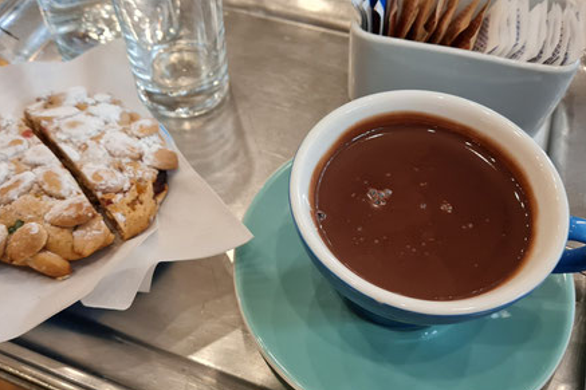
The scene depth at the surface at (x=338, y=189) is 35.7 cm.
Seen from the camera, the almond cake slice at (x=16, y=204) lies at a depth of 38.9 cm.
The surface at (x=152, y=3) is at a depth of 50.3 cm.
The distance between the lens and the hot chocolate at (x=424, y=207) is 35.0 cm.
The camera is separated from the brown sugar packet at (x=411, y=3) by 42.6 cm.
Seen from the camera, the teal saucer at (x=382, y=354) lies at a depth of 35.9 cm.
The white paper napkin at (x=114, y=264) is at a depth of 38.7 cm.
The distance between the lens and the hot chocolate cup at (x=504, y=141) is 36.1 cm.
